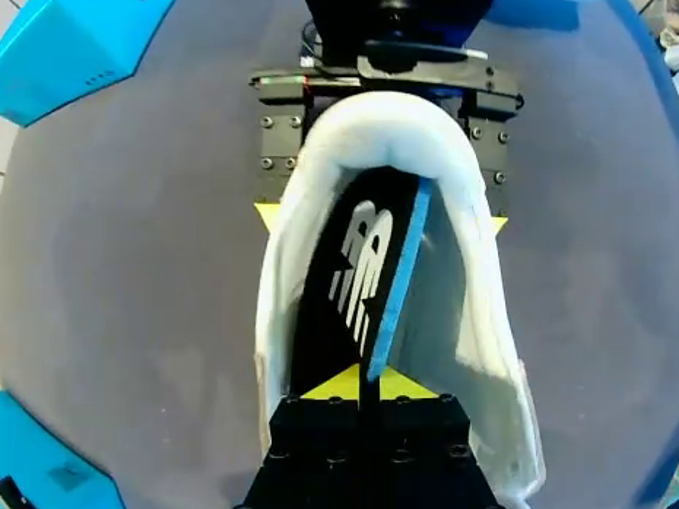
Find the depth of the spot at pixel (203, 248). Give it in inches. 7.7
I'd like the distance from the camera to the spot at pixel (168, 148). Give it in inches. 8.1
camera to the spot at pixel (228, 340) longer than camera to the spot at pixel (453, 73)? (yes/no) yes
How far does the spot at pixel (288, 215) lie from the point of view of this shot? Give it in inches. 3.9
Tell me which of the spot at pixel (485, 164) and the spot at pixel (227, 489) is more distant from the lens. spot at pixel (227, 489)
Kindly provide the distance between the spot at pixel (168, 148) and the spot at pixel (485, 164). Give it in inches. 8.7
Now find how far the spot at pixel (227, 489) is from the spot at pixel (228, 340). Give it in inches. 5.0
